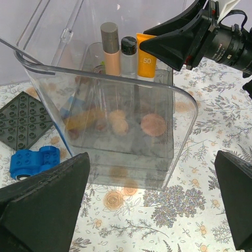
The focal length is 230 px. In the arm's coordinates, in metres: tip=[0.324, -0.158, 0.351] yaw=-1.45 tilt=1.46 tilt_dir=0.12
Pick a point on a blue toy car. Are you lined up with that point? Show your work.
Blue toy car: pixel (34, 161)
Going straight down, the gripper lands at: (137, 235)
Gap right in the image ~ -0.215 m
Gap up in the image ~ 0.125 m
Image right, in the arm's axes = (cos(yaw), sin(yaw)) = (cos(-1.45), sin(-1.45)) = (0.121, -0.993)
Image up, in the arm's axes = (-sin(yaw), cos(yaw)) = (0.993, 0.121)
Move = gap right * image right + gap up * image up = -0.215 * (0.121, -0.993) + 0.125 * (0.993, 0.121) = (0.098, 0.229) m
Goal = tip + move = (0.324, -0.158) + (0.098, 0.229) = (0.422, 0.071) m
Length of the move = sqrt(0.098**2 + 0.229**2) = 0.249 m
Lined up (within 0.02 m)? 0.249 >= 0.02, so no
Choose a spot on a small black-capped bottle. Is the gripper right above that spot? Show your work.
Small black-capped bottle: pixel (128, 51)
Going straight down, the gripper lands at: (137, 235)
Gap right in the image ~ -0.036 m
Gap up in the image ~ 0.284 m
Image right, in the arm's axes = (cos(yaw), sin(yaw)) = (cos(-1.45), sin(-1.45)) = (0.121, -0.993)
Image up, in the arm's axes = (-sin(yaw), cos(yaw)) = (0.993, 0.121)
Move = gap right * image right + gap up * image up = -0.036 * (0.121, -0.993) + 0.284 * (0.993, 0.121) = (0.278, 0.070) m
Goal = tip + move = (0.324, -0.158) + (0.278, 0.070) = (0.602, -0.088) m
Length of the move = sqrt(0.278**2 + 0.070**2) = 0.287 m
Lined up (within 0.02 m)? 0.287 >= 0.02, so no
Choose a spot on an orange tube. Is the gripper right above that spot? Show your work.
Orange tube: pixel (145, 59)
Going straight down, the gripper lands at: (137, 235)
Gap right in the image ~ -0.003 m
Gap up in the image ~ 0.270 m
Image right, in the arm's axes = (cos(yaw), sin(yaw)) = (cos(-1.45), sin(-1.45)) = (0.121, -0.993)
Image up, in the arm's axes = (-sin(yaw), cos(yaw)) = (0.993, 0.121)
Move = gap right * image right + gap up * image up = -0.003 * (0.121, -0.993) + 0.270 * (0.993, 0.121) = (0.268, 0.036) m
Goal = tip + move = (0.324, -0.158) + (0.268, 0.036) = (0.592, -0.122) m
Length of the move = sqrt(0.268**2 + 0.036**2) = 0.270 m
Lined up (within 0.02 m)? 0.270 >= 0.02, so no
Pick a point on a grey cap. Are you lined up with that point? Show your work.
Grey cap: pixel (111, 48)
Going straight down, the gripper lands at: (137, 235)
Gap right in the image ~ -0.068 m
Gap up in the image ~ 0.283 m
Image right, in the arm's axes = (cos(yaw), sin(yaw)) = (cos(-1.45), sin(-1.45)) = (0.121, -0.993)
Image up, in the arm's axes = (-sin(yaw), cos(yaw)) = (0.993, 0.121)
Move = gap right * image right + gap up * image up = -0.068 * (0.121, -0.993) + 0.283 * (0.993, 0.121) = (0.273, 0.102) m
Goal = tip + move = (0.324, -0.158) + (0.273, 0.102) = (0.597, -0.056) m
Length of the move = sqrt(0.273**2 + 0.102**2) = 0.291 m
Lined up (within 0.02 m)? 0.291 >= 0.02, so no
